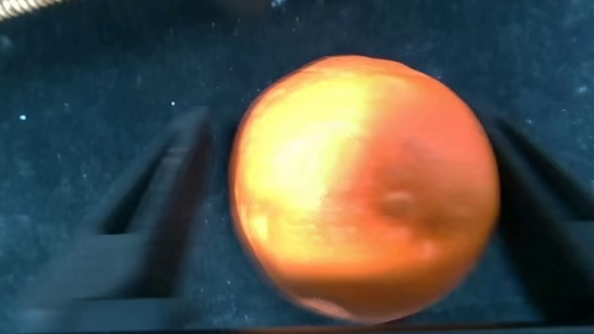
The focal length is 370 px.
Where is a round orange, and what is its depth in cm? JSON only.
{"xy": [364, 170], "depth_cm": 7.5}
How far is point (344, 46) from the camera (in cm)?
14.0
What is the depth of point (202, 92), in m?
0.140
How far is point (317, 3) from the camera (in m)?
0.137
